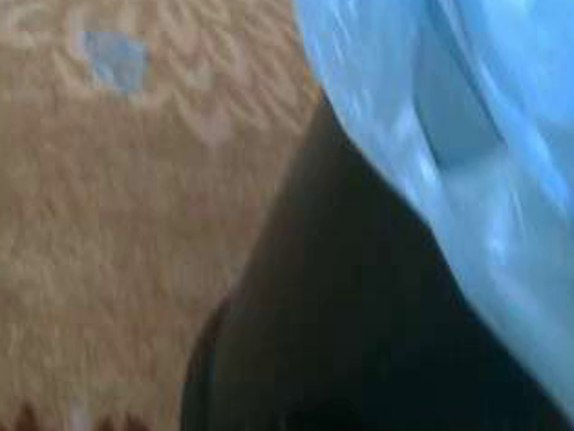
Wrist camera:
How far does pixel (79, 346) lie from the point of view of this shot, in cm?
About 30.4 cm.

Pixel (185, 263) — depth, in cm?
About 36.7 cm.

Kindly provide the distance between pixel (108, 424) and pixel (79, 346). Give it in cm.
About 3.7 cm.

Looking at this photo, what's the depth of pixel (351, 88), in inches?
About 6.4 in.

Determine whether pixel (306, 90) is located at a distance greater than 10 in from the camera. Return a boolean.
True

